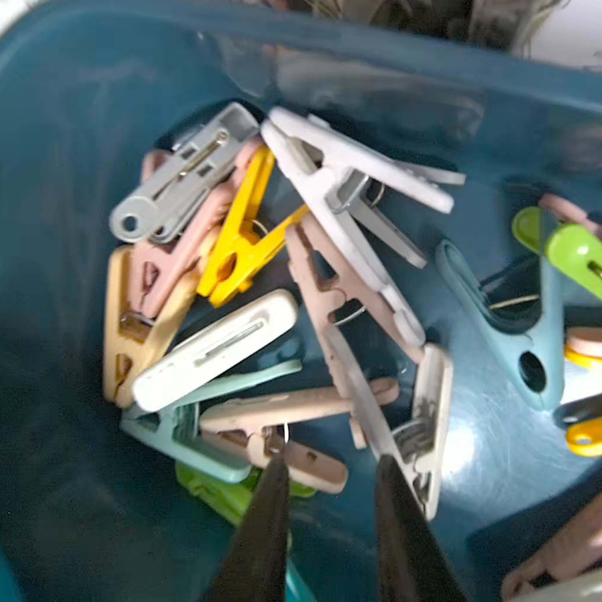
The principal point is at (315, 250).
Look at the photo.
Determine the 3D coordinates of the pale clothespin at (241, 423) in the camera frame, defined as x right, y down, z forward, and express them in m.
(-0.030, 0.056, 0.140)
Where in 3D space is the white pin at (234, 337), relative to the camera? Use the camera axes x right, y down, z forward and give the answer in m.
(-0.031, 0.026, 0.133)
